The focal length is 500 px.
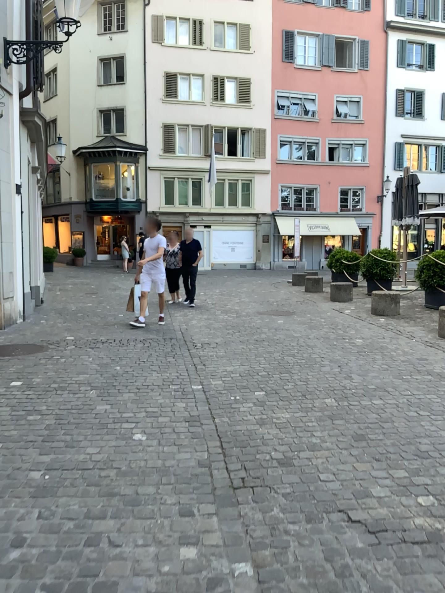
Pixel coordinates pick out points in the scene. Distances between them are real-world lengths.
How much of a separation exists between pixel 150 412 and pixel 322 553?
76.0 inches

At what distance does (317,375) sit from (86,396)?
2120 mm

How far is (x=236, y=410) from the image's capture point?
3.79m

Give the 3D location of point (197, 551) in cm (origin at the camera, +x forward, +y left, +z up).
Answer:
(208, 10, -110)

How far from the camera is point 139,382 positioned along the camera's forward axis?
446 centimetres

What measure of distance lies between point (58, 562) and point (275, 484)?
45.6 inches

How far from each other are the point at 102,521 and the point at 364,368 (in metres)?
3.30

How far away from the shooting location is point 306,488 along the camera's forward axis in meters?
2.59

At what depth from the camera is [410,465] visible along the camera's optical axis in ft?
9.23

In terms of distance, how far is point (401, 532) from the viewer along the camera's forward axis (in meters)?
2.19

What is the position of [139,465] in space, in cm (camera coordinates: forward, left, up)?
(286, 48, -101)

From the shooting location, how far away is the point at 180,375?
4.71 m

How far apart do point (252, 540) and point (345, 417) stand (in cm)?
163

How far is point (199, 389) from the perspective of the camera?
431 centimetres

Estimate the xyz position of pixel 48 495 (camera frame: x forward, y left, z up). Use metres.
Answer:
(2.50, 0.87, -1.04)

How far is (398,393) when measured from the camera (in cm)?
412

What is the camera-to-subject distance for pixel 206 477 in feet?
8.96
